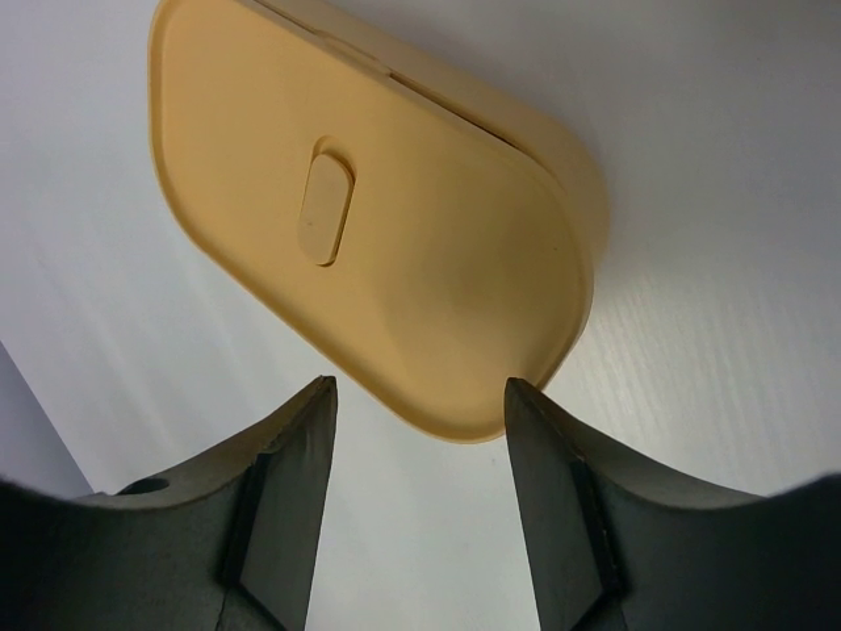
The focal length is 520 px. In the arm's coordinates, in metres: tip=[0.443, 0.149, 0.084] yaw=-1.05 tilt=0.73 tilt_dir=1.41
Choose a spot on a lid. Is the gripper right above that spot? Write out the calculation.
Lid: pixel (396, 230)
Spot straight below the gripper: (460, 356)
Error right in the image ≈ -0.024 m
Error up in the image ≈ 0.038 m
Image right, in the arm's axes = (cos(yaw), sin(yaw)) = (cos(-1.05), sin(-1.05)) = (0.498, -0.867)
Image up, in the arm's axes = (-sin(yaw), cos(yaw)) = (0.867, 0.498)
Move = error right × image right + error up × image up = -0.024 × (0.498, -0.867) + 0.038 × (0.867, 0.498) = (0.021, 0.040) m
New position = tip + move = (0.443, 0.149) + (0.021, 0.040) = (0.464, 0.189) m
Distance to move = √(0.021² + 0.040²) = 0.045 m
Lined up (within 0.02 m)? 0.045 ≥ 0.02, so no
